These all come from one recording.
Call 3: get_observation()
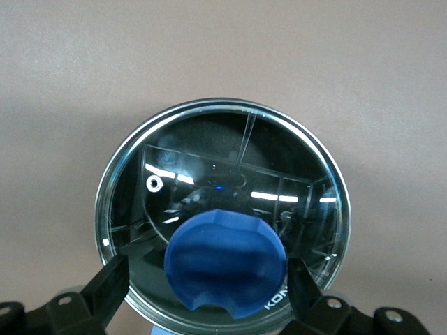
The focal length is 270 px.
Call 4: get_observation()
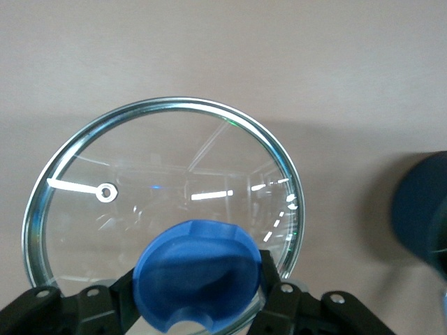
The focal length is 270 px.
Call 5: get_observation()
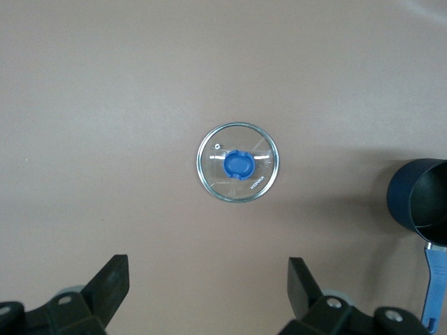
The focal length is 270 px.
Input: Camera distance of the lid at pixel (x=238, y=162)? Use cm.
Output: About 52.2 cm.
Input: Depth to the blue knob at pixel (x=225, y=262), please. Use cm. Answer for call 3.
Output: About 13.4 cm.
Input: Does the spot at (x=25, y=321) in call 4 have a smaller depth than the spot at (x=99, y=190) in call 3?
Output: Yes.
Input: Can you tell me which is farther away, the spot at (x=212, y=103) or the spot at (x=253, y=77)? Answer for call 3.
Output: The spot at (x=253, y=77).
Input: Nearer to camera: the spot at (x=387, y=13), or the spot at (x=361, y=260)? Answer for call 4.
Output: The spot at (x=387, y=13).
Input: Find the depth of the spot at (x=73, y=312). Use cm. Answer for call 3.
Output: About 9.9 cm.
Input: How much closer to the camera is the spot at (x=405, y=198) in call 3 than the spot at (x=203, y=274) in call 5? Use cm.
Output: 33.9 cm.
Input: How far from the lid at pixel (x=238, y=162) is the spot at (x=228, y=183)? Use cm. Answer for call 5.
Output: About 8.0 cm.
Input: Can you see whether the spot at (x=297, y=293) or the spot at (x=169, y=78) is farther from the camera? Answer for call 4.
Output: The spot at (x=169, y=78).
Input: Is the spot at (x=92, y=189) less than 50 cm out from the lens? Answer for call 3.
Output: Yes.
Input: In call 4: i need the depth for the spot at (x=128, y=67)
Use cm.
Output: About 32.1 cm.
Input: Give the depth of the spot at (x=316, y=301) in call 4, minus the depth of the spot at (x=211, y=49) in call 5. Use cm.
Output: -44.6 cm.
